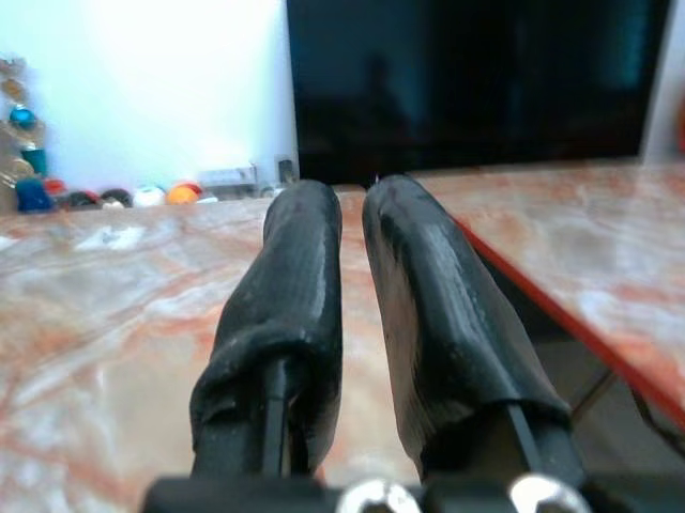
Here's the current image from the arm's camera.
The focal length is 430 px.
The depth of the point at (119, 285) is 53.1 cm.
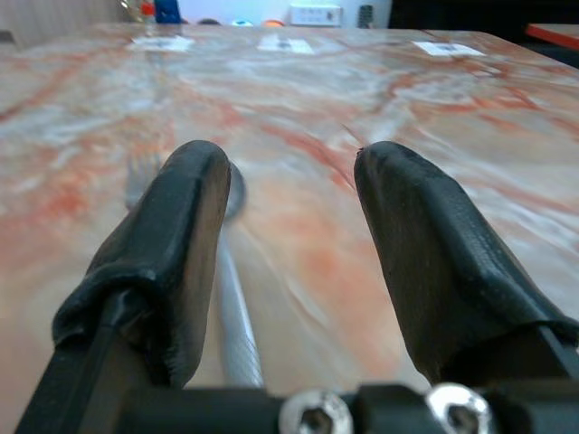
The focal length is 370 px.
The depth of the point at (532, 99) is 43.6 cm.
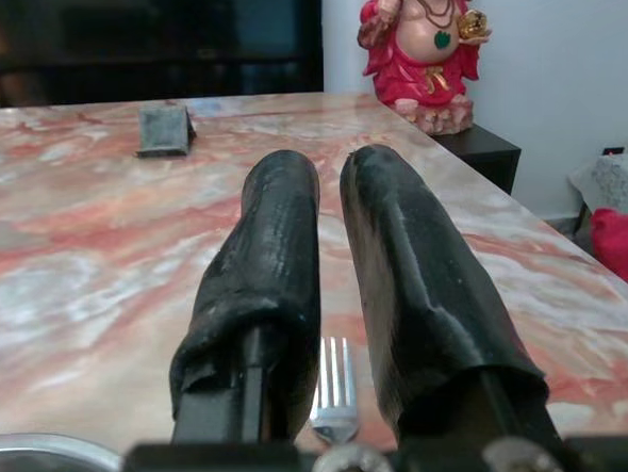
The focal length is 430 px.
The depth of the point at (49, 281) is 30.9 cm.
